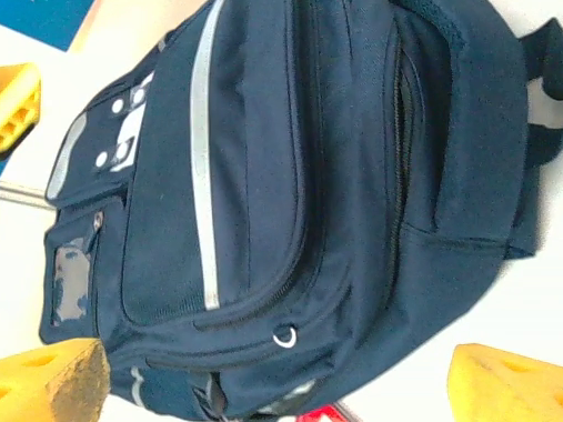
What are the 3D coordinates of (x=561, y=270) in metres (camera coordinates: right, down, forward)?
(0.133, 0.028, 0.209)

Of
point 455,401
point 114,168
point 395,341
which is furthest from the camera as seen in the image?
point 114,168

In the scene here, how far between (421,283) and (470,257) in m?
0.03

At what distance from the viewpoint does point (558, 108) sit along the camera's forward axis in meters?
0.22

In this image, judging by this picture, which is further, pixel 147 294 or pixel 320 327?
pixel 147 294

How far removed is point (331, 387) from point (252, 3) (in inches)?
9.52

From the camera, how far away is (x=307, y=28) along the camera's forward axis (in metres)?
0.25

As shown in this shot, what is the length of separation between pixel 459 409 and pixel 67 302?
406 mm

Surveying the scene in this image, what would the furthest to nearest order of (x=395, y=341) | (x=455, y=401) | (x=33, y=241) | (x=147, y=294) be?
1. (x=33, y=241)
2. (x=147, y=294)
3. (x=395, y=341)
4. (x=455, y=401)

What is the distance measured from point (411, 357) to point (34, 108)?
0.924 feet

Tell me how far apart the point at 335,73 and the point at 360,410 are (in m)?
0.20

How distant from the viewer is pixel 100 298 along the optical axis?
365mm

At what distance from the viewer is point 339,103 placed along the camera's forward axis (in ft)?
0.73

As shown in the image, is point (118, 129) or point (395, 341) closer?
point (395, 341)

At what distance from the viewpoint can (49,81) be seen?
2.103 ft

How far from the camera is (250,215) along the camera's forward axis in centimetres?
23.2

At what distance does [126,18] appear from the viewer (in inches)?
22.24

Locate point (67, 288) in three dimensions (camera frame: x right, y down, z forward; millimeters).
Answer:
(-208, 75, 417)

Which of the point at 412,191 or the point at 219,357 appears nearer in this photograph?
the point at 412,191

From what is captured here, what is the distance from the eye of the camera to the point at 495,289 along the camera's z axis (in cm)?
23.0

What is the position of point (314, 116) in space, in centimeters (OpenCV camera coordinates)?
(1.7, -5.0, 22.8)

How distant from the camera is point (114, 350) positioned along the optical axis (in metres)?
0.33

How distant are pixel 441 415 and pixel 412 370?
0.090ft
